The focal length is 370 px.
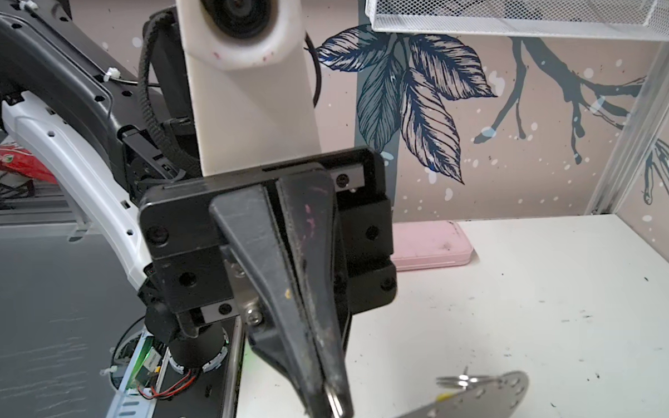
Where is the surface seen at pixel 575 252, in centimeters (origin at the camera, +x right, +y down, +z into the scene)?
(42.3, 7.3, 63.3)

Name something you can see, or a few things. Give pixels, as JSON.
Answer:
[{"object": "keyring", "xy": [463, 380]}, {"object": "little metal ring", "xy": [339, 411]}]

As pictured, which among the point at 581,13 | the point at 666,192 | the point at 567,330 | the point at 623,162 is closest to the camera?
the point at 567,330

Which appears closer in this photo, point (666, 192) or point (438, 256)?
point (438, 256)

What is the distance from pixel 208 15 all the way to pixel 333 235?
7.0 centimetres

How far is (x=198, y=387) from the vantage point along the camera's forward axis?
42.8 centimetres

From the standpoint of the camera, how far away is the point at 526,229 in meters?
0.687

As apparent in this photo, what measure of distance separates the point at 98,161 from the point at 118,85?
92 millimetres

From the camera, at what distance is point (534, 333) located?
0.496m

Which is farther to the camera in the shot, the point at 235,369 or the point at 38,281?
the point at 38,281

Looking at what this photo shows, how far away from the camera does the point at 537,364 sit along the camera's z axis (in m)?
0.457

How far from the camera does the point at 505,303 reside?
1.777ft

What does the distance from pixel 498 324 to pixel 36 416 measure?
0.568m

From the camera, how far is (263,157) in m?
0.161

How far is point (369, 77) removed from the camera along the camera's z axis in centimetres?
63.8

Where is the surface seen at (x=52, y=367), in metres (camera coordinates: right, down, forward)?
(-0.340, 0.181, 0.460)

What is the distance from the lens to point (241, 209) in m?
0.133

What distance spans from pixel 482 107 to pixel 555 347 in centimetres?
39.7
